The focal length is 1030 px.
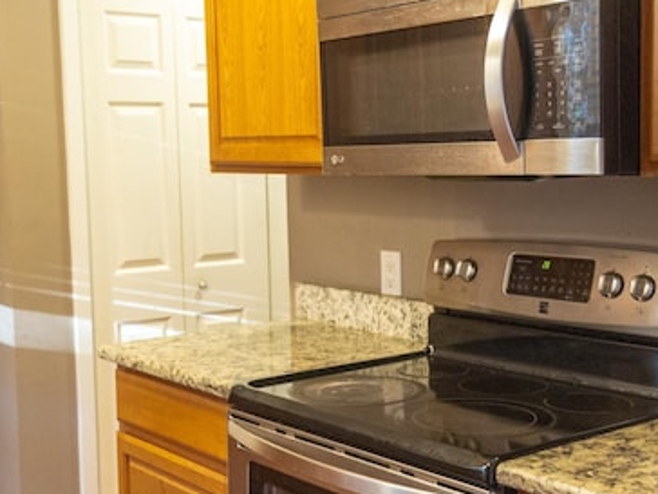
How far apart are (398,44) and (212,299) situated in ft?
6.66

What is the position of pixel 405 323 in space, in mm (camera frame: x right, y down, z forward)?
(180, 177, 2397)

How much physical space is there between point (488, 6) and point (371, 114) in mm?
362

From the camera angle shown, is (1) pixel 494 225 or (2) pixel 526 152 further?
(1) pixel 494 225

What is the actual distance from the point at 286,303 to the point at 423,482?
243 centimetres

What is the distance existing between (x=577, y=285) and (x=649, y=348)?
0.61ft

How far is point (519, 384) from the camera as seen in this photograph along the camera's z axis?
1.96 m

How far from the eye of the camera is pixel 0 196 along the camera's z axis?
3.24 m

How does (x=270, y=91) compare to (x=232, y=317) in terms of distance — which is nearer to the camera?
(x=270, y=91)

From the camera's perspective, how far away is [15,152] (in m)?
3.22

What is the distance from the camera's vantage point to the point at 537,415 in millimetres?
1702

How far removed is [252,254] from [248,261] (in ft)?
0.10

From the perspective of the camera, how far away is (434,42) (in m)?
1.83

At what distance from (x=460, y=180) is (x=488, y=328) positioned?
1.13 ft

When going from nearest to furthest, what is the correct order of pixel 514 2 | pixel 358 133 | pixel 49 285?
pixel 514 2, pixel 358 133, pixel 49 285

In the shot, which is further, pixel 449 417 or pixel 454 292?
pixel 454 292

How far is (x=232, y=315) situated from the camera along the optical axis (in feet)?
12.6

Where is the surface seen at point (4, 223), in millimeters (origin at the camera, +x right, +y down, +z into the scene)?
(-1018, -74, 3240)

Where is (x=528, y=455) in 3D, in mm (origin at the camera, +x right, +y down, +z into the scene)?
(286, 297, 1466)

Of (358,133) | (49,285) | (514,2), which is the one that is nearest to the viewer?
(514,2)

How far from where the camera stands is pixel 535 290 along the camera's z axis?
2.00 meters

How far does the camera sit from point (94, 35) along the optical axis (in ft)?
11.2

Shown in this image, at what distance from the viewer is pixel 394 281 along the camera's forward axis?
2.45 meters
